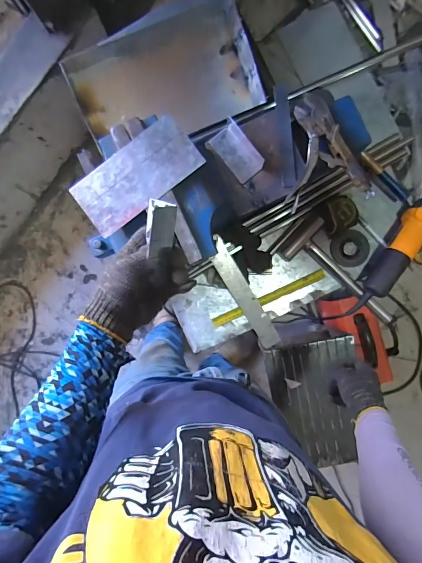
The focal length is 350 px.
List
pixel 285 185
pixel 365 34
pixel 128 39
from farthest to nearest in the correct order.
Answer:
pixel 365 34, pixel 128 39, pixel 285 185

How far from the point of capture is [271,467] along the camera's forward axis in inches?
12.86

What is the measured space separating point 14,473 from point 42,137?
43.64 inches

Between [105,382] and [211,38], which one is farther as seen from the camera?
[211,38]

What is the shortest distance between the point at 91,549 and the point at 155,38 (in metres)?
0.877

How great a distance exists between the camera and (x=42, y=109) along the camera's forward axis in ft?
3.517

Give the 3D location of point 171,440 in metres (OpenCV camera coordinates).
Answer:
(-0.039, 0.159, 0.345)

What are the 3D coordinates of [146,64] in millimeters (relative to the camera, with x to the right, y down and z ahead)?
(-143, -479, 762)

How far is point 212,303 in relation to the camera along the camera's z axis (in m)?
0.820

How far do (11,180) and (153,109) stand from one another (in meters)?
0.635

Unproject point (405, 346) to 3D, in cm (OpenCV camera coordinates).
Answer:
(74.9, 25.0, 133.2)

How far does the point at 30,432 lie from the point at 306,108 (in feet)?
2.157

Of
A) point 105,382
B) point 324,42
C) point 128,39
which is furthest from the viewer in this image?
point 324,42

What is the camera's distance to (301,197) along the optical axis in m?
0.790

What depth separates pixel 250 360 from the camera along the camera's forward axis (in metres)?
1.310

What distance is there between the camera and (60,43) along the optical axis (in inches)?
37.84

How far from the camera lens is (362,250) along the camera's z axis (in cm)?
80.7

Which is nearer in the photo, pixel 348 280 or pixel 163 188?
pixel 163 188

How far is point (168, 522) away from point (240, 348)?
43.00 inches

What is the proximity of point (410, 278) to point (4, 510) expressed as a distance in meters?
1.375

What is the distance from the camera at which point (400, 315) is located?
4.377 ft

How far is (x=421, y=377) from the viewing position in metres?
1.344

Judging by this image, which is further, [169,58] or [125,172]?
[169,58]
